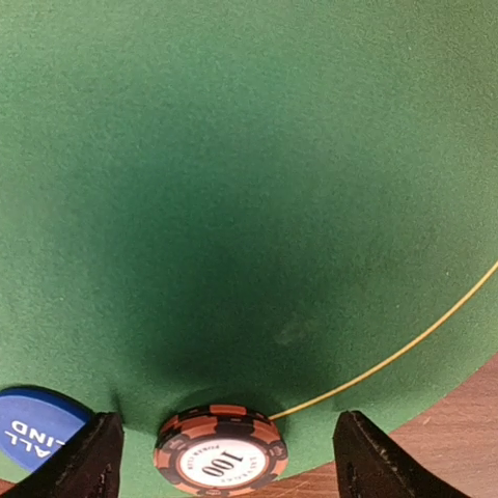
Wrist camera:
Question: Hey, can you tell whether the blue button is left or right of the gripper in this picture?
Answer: left

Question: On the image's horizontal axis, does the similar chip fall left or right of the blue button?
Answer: right

